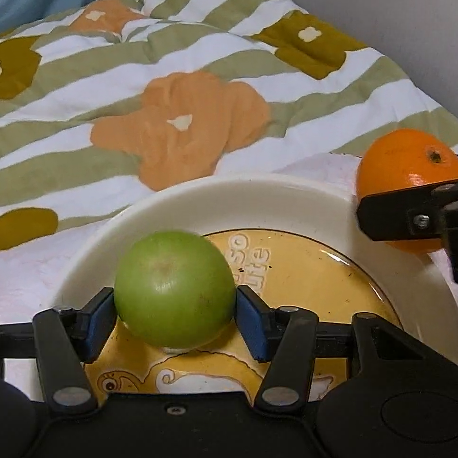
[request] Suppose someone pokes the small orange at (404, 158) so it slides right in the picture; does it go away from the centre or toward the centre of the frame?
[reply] Away from the centre
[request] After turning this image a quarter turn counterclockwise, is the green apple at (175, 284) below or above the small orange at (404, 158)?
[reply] Below
